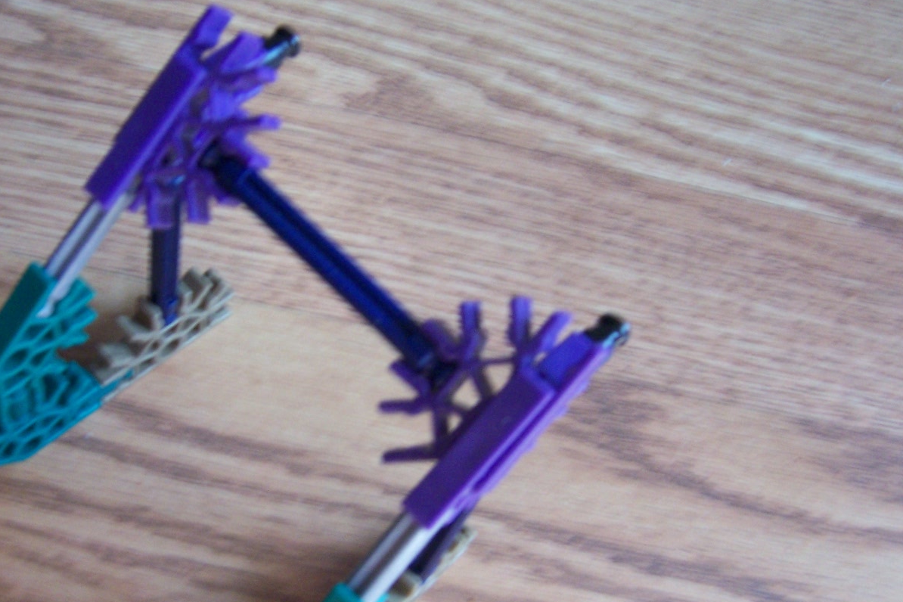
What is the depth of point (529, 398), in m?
0.160
